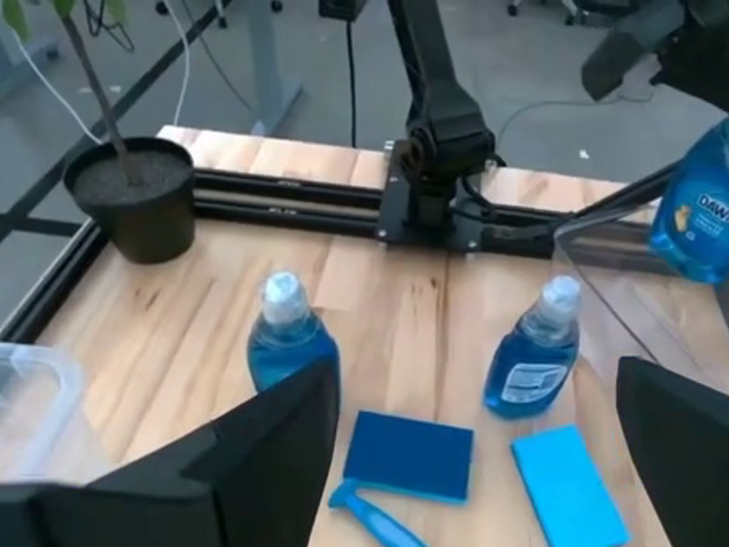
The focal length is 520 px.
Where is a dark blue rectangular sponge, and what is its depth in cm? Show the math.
Pixel: (407, 457)
Edge pixels: (349, 446), (468, 467)
Size in pixels = sqrt((468 - 349)**2 + (467 - 446)**2) = 121 px
Physical size ~ 10.3 cm
Distance from the camera = focal length * physical size / size in pixels = 520 * 10.3 / 121 = 44.3 cm
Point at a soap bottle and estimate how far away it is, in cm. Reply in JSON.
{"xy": [290, 338], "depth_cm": 38.0}
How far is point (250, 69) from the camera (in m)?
2.590
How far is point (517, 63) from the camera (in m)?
3.016
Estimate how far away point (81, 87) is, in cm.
234.7
